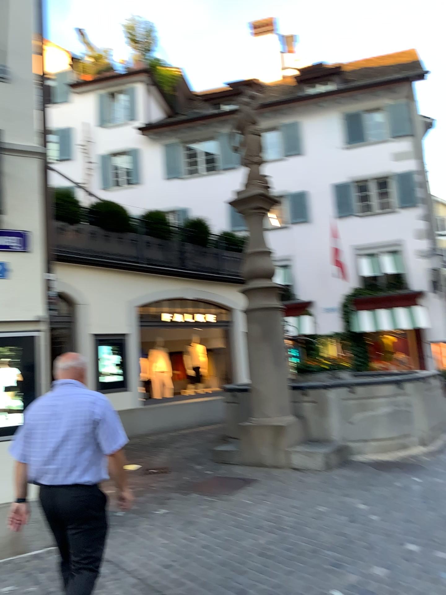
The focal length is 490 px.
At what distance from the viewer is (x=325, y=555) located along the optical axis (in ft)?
12.0

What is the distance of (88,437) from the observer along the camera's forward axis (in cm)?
278

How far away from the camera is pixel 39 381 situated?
15.4ft

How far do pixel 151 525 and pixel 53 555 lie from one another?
2.78 ft

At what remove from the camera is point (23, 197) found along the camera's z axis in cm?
472

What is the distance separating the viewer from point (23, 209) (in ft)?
15.5

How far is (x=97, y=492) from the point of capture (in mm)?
2793

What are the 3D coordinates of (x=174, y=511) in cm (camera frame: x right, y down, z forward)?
(-46, 211, 472)

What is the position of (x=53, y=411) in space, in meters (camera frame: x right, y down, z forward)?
(-0.94, 0.67, 2.74)

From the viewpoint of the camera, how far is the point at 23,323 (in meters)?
4.56

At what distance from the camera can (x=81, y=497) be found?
2.69 meters

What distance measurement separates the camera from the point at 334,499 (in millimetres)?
4773

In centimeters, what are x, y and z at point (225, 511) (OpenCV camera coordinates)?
(3, 207, 463)

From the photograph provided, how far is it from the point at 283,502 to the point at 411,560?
1484mm
